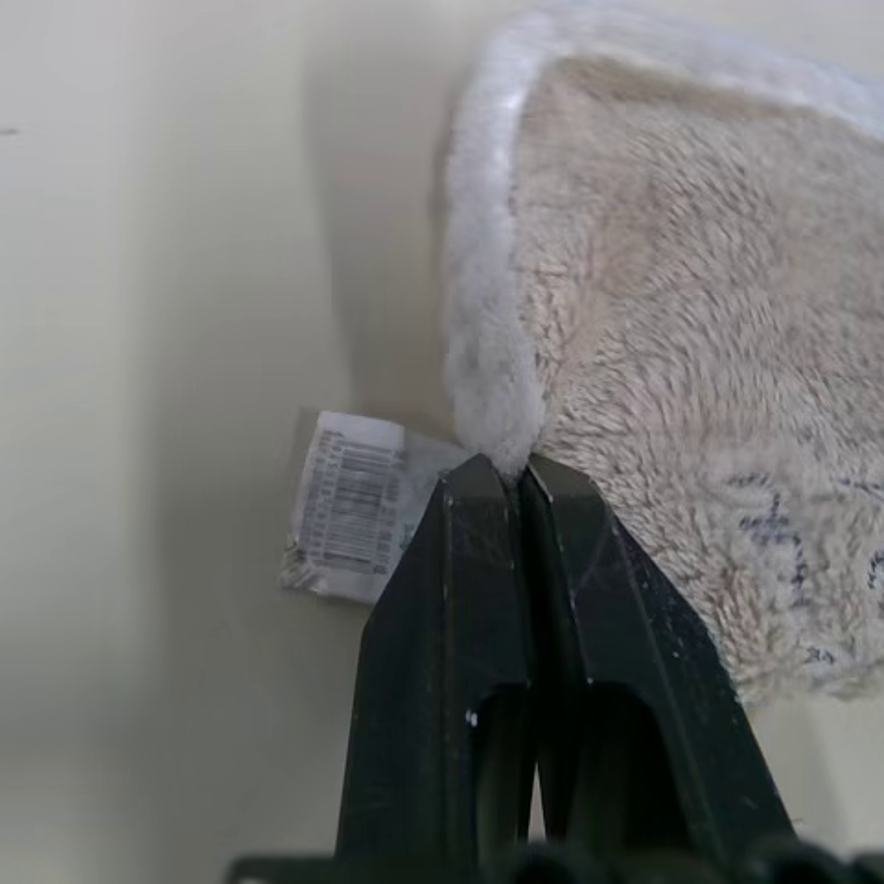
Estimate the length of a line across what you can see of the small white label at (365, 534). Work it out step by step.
Actual span ~ 2.5 cm
Endpoints: (350, 596), (395, 423)
Apparent span = sqrt((395 - 350)**2 + (596 - 423)**2) = 179 px
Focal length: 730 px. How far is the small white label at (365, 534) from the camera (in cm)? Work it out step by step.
Depth = focal length * actual span / apparent span = 730 * 2.5 / 179 = 10.2 cm
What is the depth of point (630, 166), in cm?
11.4
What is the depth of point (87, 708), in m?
0.088
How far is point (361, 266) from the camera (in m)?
0.112
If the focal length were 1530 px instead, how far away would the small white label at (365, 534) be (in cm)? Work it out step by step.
Depth = focal length * actual span / apparent span = 1530 * 2.5 / 179 = 21.4 cm
